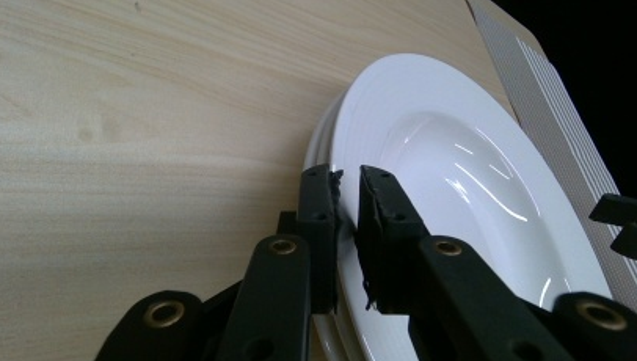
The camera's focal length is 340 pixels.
<question>Give me the range from the camera to the point at (x=491, y=22). Tell me briefly.</question>
<answer>About 52.4 cm from the camera.</answer>
<question>Estimate the distance between the camera and the point at (x=192, y=225). Tell me briefly.</question>
<answer>The point at (x=192, y=225) sits about 13.4 cm away.</answer>
<question>How far does the camera sit from the point at (x=69, y=63)? Tell me briefly.</question>
<answer>Roughly 13.0 cm.</answer>
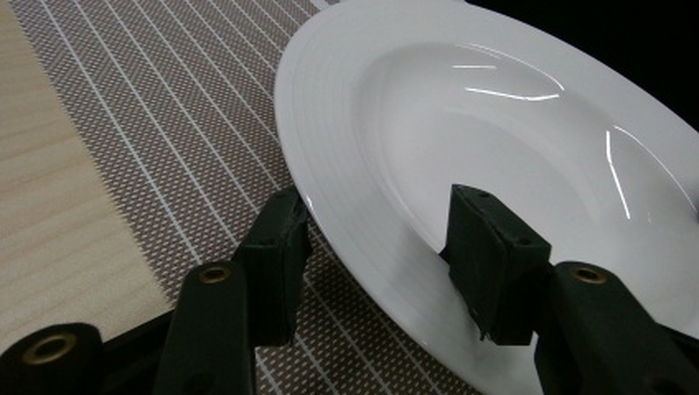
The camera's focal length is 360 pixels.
<question>Give me the range from the camera to the point at (x=79, y=125). Tell me briefly.</question>
<answer>About 13.3 cm from the camera.</answer>
<question>Estimate the distance between the camera and the point at (x=539, y=249). Tell me briefly.</question>
<answer>The point at (x=539, y=249) sits about 6.6 cm away.</answer>
<question>How far does the camera sit from the point at (x=656, y=282)? Tell me briefly.</question>
<answer>Roughly 13.7 cm.</answer>
